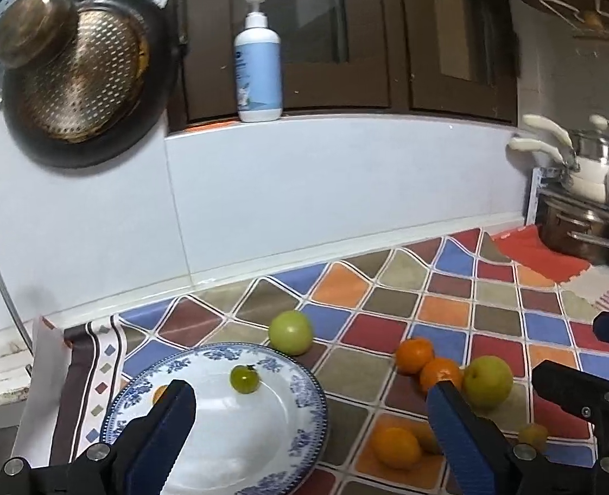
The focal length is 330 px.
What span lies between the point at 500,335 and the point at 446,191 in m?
0.29

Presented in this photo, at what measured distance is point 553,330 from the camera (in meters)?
0.34

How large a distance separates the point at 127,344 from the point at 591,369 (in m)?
0.59

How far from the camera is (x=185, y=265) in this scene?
0.43m

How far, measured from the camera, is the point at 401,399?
0.922 feet

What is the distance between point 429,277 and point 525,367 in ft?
0.75

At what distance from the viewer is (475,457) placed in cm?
6.5

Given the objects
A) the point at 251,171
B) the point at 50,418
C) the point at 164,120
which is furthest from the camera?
the point at 251,171

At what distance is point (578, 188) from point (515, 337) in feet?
1.40

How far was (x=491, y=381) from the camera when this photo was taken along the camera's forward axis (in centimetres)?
24.0

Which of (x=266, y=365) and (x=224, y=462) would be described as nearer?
(x=224, y=462)

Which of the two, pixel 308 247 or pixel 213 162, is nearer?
pixel 213 162

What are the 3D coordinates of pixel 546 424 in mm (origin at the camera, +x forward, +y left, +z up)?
(219, -229, -156)

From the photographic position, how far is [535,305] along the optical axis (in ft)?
1.32

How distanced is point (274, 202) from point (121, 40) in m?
0.29

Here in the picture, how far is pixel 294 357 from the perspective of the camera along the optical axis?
35.2 centimetres

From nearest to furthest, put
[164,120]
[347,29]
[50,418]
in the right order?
1. [50,418]
2. [164,120]
3. [347,29]

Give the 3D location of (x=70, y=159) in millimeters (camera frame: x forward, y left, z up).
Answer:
(311, 270, 113)

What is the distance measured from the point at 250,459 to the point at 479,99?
0.75 m

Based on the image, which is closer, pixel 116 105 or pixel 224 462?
pixel 224 462

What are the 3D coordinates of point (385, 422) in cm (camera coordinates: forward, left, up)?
(25.8, -7.2, -15.2)

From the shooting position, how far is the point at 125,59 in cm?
28.0

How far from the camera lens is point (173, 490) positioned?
19.3 cm
